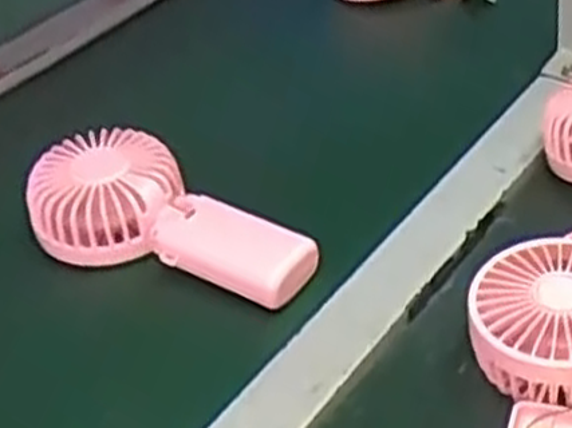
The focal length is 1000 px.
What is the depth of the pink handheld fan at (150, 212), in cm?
56.4
